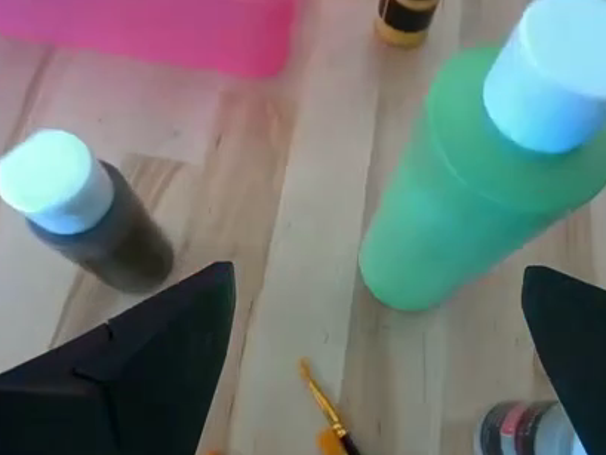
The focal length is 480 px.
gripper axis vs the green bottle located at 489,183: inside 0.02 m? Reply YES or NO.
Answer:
NO
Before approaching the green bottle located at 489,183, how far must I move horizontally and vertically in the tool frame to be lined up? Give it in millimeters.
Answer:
24 mm right, 22 mm up
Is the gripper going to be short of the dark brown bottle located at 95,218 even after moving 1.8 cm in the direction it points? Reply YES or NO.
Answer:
YES
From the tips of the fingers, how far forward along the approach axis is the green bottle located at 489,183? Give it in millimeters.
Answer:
about 8 mm
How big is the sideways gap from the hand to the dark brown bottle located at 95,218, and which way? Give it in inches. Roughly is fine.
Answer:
3 in left
